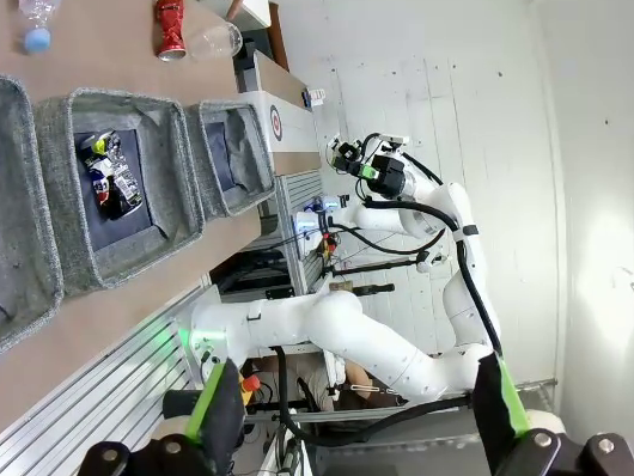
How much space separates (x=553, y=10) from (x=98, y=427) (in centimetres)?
368.6

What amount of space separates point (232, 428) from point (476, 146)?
3.70 m

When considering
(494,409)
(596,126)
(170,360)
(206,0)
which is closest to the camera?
(494,409)

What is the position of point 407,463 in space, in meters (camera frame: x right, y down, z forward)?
(0.770, 1.942, 3.341)

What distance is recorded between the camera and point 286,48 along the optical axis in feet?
11.85

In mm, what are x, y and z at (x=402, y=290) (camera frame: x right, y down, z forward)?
(745, 452, 3717)

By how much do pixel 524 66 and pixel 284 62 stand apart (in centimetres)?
206.0

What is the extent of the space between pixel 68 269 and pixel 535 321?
393.3cm

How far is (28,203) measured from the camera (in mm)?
336

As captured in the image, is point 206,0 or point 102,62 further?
point 206,0

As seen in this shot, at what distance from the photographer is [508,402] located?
4.11 inches

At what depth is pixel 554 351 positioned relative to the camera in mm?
3560

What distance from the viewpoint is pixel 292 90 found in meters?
2.48

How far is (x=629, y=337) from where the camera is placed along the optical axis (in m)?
2.18

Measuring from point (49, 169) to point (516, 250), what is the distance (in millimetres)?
3718

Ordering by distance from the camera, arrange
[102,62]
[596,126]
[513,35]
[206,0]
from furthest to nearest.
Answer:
[513,35]
[596,126]
[206,0]
[102,62]

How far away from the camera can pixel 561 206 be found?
130.18 inches

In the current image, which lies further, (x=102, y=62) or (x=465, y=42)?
(x=465, y=42)

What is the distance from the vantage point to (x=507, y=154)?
11.191 ft

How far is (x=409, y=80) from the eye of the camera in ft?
11.39

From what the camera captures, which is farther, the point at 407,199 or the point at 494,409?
the point at 407,199

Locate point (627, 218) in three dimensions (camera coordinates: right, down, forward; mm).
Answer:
(1881, -142, 2168)

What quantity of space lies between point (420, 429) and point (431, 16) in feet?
12.26
